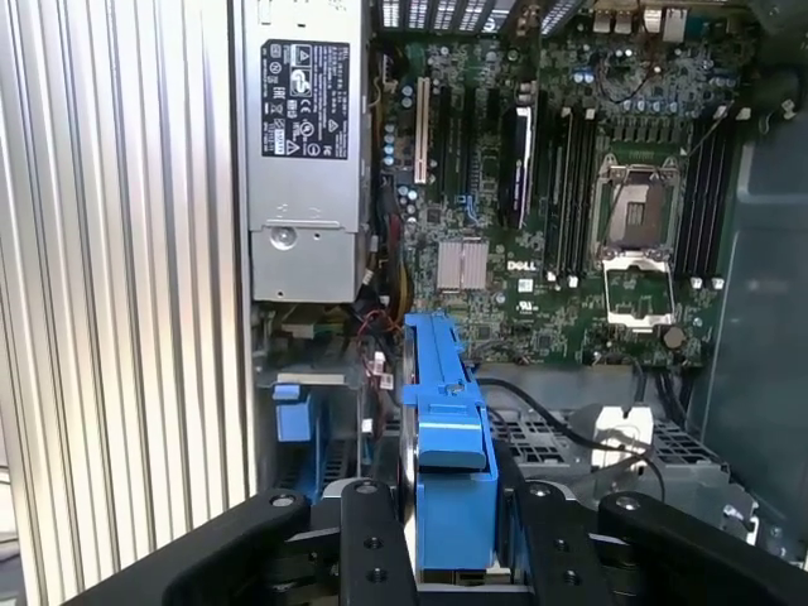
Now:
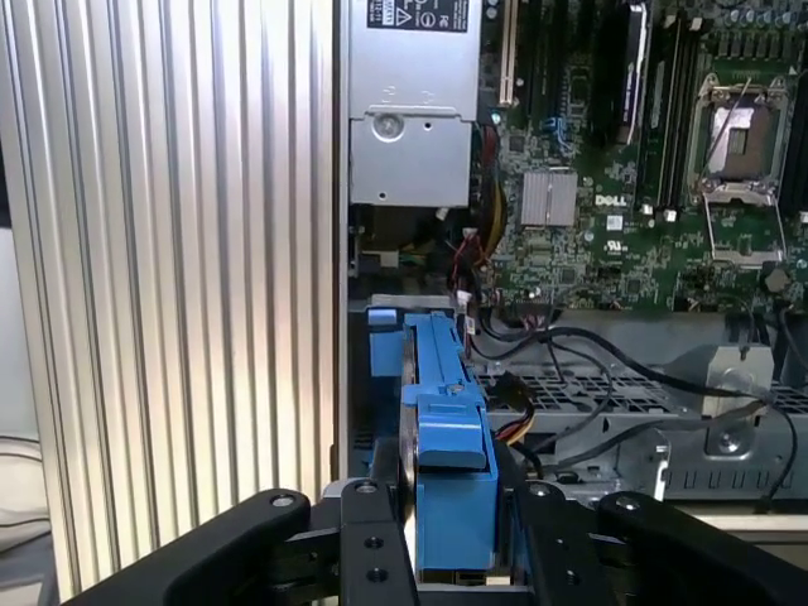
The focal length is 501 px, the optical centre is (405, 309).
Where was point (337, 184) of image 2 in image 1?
[240, 284]
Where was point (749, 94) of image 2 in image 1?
[643, 172]
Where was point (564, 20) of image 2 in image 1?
[473, 107]
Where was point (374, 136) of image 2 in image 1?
[271, 245]
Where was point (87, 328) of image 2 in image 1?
[52, 375]
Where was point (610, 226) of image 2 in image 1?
[521, 288]
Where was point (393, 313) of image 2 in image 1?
[296, 389]
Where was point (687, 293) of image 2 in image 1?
[594, 348]
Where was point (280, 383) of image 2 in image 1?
[227, 423]
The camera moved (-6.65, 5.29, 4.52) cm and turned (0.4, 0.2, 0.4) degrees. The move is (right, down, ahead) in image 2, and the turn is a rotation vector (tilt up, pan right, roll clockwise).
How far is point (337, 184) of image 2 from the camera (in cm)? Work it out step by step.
Match in image 1: (240, 284)
Lens distortion: small
Corrected for the turn = (240, 284) rotated by (-0.4, -0.2, -0.4) degrees = (238, 289)
Shift in y = 289 − 184 = 105 px
Pixels from centre = 289 − 309 = -20 px
Depth = (focal length × move down − pixels from centre × move ahead) ÷ shift = (501 × 5.29 − (-20) × 4.52) ÷ 105 = (2650.29 − (-90.4)) ÷ 105 = 2740.69 ÷ 105 = 26.1 cm
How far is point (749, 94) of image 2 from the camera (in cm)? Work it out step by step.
Match in image 1: (643, 172)
Lens distortion: small
Corrected for the turn = (643, 172) rotated by (-0.4, -0.2, -0.4) degrees = (639, 174)
Shift in x = 639 − 749 = -110 px
Pixels from centre = 639 − 405 = 234 px
Depth = (focal length × move right − pixels from centre × move ahead) ÷ shift = (501 × (-6.65) − 234 × 4.52) ÷ (-110) = (-3331.65 − 1057.68) ÷ (-110) = -4389.33 ÷ (-110) = 39.9 cm
